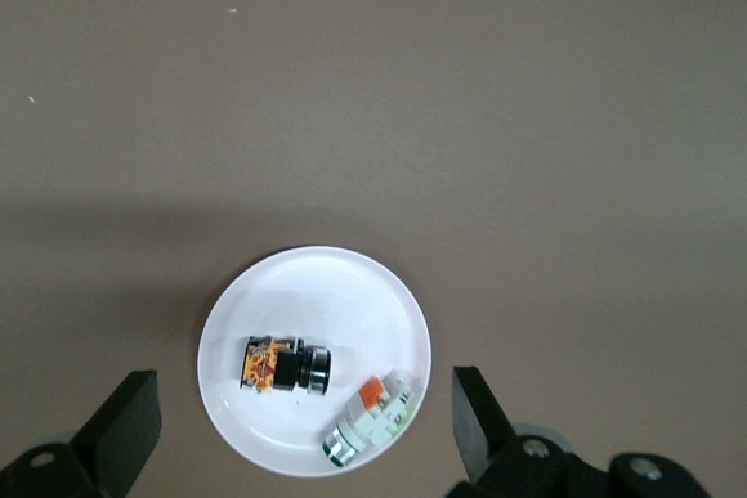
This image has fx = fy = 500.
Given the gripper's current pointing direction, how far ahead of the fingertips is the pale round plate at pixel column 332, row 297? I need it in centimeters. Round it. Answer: 24 centimeters.
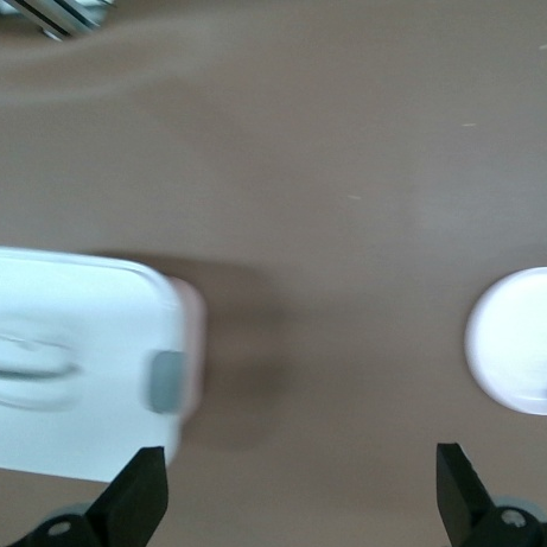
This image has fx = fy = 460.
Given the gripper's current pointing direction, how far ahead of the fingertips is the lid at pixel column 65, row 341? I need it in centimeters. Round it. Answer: 32 centimeters.
